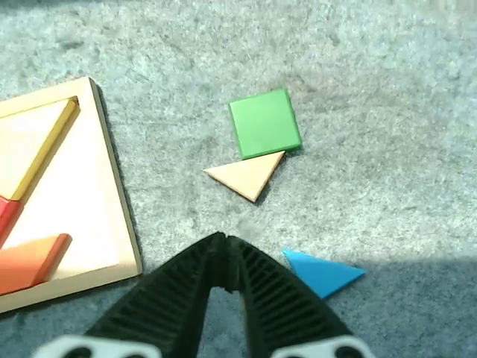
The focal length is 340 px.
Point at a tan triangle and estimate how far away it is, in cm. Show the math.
Pixel: (247, 175)
Edges: (243, 160), (253, 201)
Size in the image = √((253 − 243)² + (201 − 160)²) = 42 px
Physical size ≈ 2.4 cm
Depth = focal length × physical size / size in the image = 340 × 2.4 / 42 = 19.4 cm
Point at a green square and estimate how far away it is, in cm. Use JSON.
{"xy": [264, 123], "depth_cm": 19.4}
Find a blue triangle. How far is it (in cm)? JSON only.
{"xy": [320, 274], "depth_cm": 18.9}
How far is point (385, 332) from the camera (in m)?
0.194
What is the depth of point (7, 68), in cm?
21.2
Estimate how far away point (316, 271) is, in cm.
18.9
